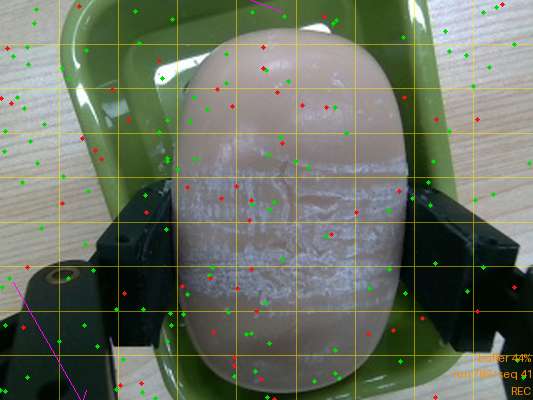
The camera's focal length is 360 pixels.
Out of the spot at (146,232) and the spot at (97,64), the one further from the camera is the spot at (97,64).
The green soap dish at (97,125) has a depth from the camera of 9 centimetres.
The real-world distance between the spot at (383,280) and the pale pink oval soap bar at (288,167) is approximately 3 centimetres.
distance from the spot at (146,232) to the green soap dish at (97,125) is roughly 4 centimetres
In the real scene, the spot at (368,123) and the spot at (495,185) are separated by 10 centimetres, point to point.
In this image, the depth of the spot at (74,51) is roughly 9 centimetres.
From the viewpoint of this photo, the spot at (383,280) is 8 centimetres away.
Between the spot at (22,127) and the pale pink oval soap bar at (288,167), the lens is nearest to the pale pink oval soap bar at (288,167).
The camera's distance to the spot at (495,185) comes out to 14 centimetres.
